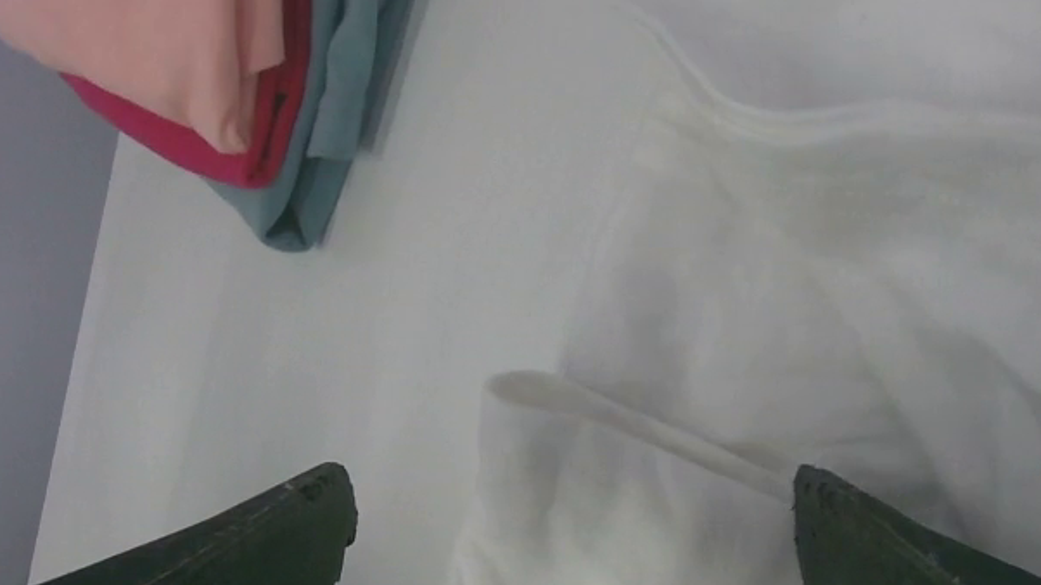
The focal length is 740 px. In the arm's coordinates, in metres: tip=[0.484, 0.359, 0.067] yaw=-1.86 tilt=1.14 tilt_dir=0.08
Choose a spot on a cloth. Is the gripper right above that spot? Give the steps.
Cloth: at (172, 45)
Where the gripper would land: (661, 486)
Offset right in the picture ≈ -0.162 m
Offset up in the picture ≈ 0.153 m
Picture right, in the arm's axes = (cos(yaw), sin(yaw)) = (cos(-1.86), sin(-1.86)) = (-0.285, -0.958)
Picture up, in the arm's axes = (-sin(yaw), cos(yaw)) = (0.958, -0.285)
Move = offset right × picture right + offset up × picture up = -0.162 × (-0.285, -0.958) + 0.153 × (0.958, -0.285) = (0.193, 0.112) m
Target = tip + move = (0.484, 0.359) + (0.193, 0.112) = (0.677, 0.471) m
Length of the move = √(0.193² + 0.112²) = 0.223 m
Lined up (within 0.02 m)? 0.223 ≥ 0.02, so no
